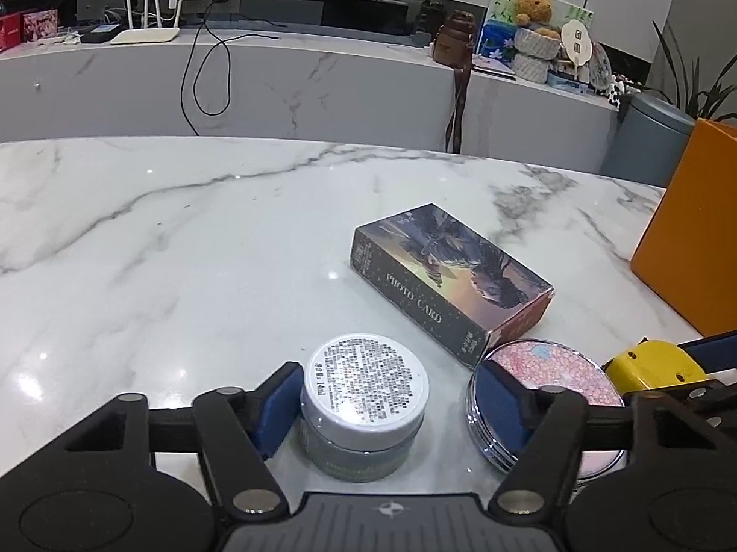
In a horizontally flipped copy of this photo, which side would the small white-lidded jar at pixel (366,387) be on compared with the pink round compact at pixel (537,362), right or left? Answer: right
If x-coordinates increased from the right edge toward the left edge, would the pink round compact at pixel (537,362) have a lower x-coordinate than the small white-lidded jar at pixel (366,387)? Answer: yes
